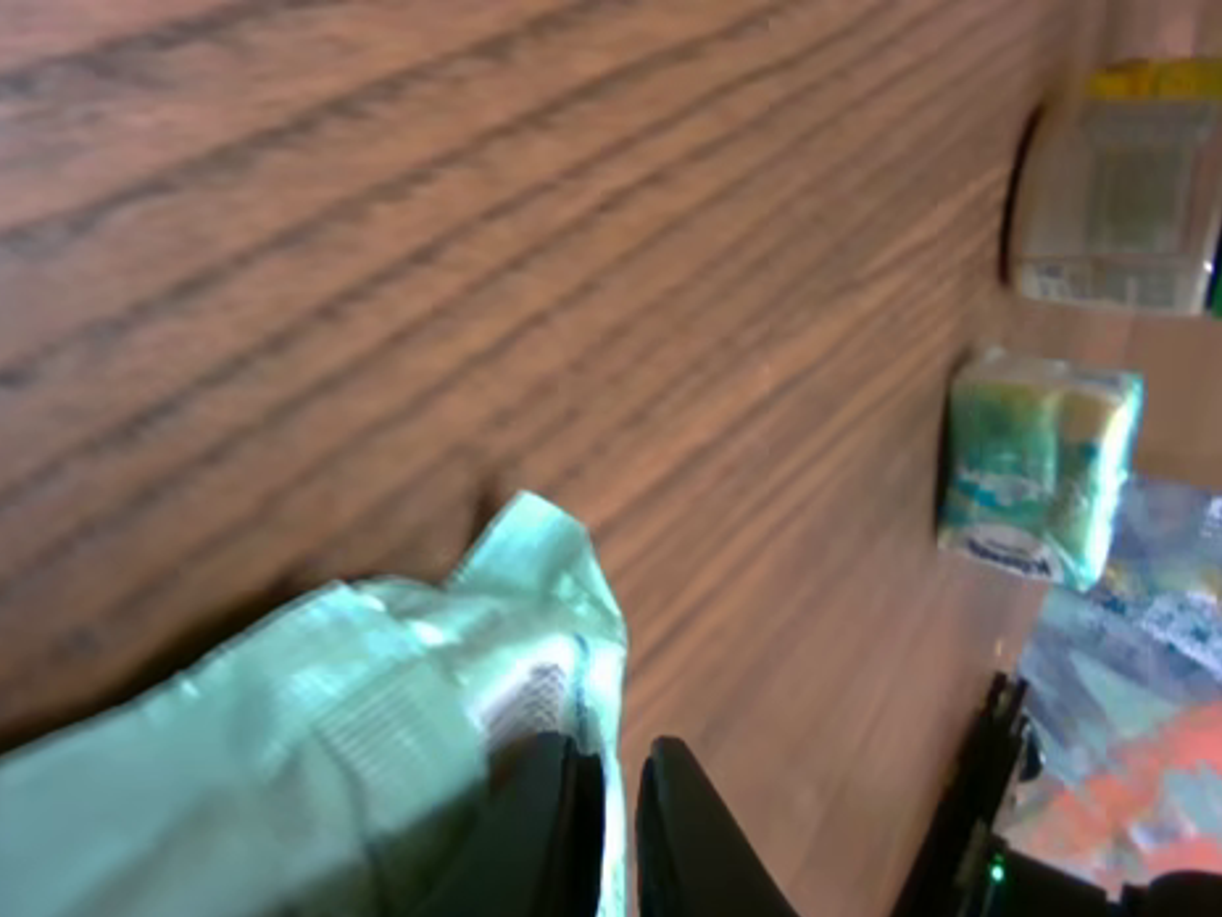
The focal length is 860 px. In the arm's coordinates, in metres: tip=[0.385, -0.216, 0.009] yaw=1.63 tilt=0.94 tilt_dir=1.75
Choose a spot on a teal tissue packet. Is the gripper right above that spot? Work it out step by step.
Teal tissue packet: at (240, 815)
Spot straight below the gripper: (591, 778)
Offset right in the picture ≈ -0.037 m
Offset up in the picture ≈ 0.018 m (measured parallel to the ground, though from here the point appears below the landing spot)
Picture right, in the arm's axes = (cos(yaw), sin(yaw)) = (cos(1.63), sin(1.63)) = (-0.059, 0.998)
Picture up, in the arm's axes = (-sin(yaw), cos(yaw)) = (-0.998, -0.059)
Move = offset right * picture right + offset up * picture up = -0.037 * (-0.059, 0.998) + 0.018 * (-0.998, -0.059) = (-0.016, -0.038) m
Target = tip + move = (0.385, -0.216) + (-0.016, -0.038) = (0.369, -0.254) m
Length of the move = sqrt((-0.016)^2 + (-0.038)^2) = 0.041 m
Lined up (within 0.02 m)? 0.041 >= 0.02, so no
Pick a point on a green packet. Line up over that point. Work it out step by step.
Green packet: at (1041, 417)
Spot straight below the gripper: (591, 778)
Offset right in the picture ≈ 0.216 m
Offset up in the picture ≈ -0.006 m (measured parallel to the ground, though from here the point appears above the landing spot)
Picture right, in the arm's axes = (cos(yaw), sin(yaw)) = (cos(1.63), sin(1.63)) = (-0.059, 0.998)
Picture up, in the arm's axes = (-sin(yaw), cos(yaw)) = (-0.998, -0.059)
Move = offset right * picture right + offset up * picture up = 0.216 * (-0.059, 0.998) + (-0.006) * (-0.998, -0.059) = (-0.007, 0.216) m
Target = tip + move = (0.385, -0.216) + (-0.007, 0.216) = (0.378, 0.000) m
Length of the move = sqrt((-0.007)^2 + 0.216^2) = 0.216 m
Lined up before moving (within 0.02 m)? 0.216 >= 0.02, so no
